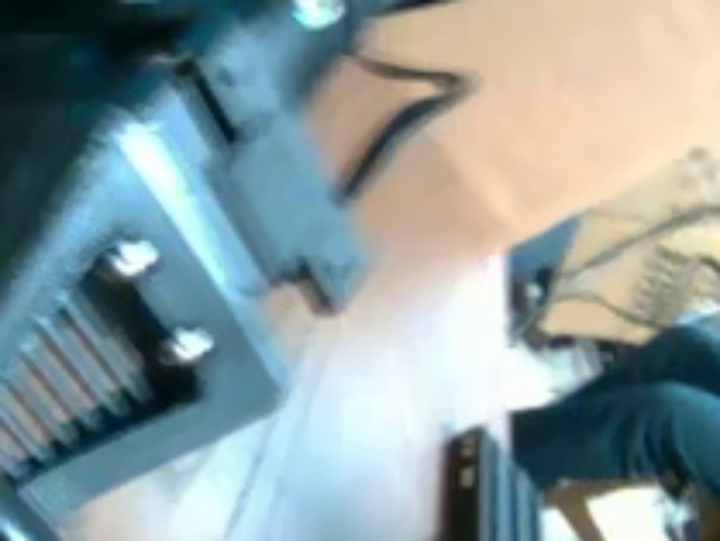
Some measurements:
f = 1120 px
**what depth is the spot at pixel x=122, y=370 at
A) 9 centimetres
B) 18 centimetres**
B) 18 centimetres

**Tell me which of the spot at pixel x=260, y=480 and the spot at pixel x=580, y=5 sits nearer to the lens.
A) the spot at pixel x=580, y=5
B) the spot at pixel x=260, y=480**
B) the spot at pixel x=260, y=480

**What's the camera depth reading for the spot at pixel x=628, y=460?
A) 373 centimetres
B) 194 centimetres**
B) 194 centimetres

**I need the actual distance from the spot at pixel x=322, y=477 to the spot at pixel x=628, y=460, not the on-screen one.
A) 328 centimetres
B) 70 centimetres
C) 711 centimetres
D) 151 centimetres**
D) 151 centimetres

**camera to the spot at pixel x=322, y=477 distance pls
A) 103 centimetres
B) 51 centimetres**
B) 51 centimetres

